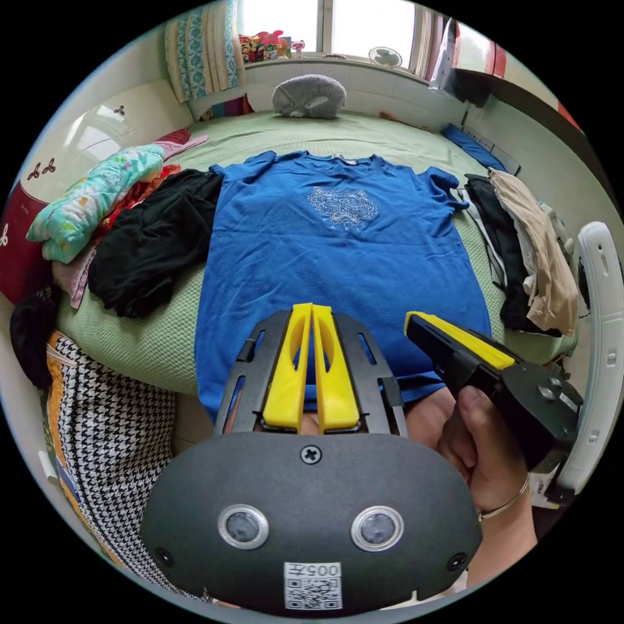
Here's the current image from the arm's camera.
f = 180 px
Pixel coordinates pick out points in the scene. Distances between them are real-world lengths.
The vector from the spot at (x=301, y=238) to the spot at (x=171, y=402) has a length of 83.8 cm.
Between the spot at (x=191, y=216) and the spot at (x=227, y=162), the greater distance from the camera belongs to the spot at (x=227, y=162).
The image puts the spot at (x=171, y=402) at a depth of 58.1 cm.
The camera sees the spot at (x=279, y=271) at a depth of 28.3 cm.
